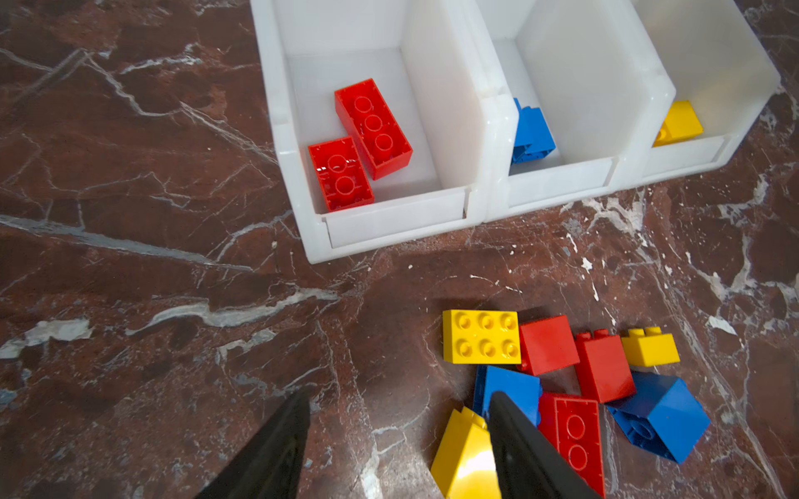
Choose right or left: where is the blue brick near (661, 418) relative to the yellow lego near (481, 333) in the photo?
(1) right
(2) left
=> 1
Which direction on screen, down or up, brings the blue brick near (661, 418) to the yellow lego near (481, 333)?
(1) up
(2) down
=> 1
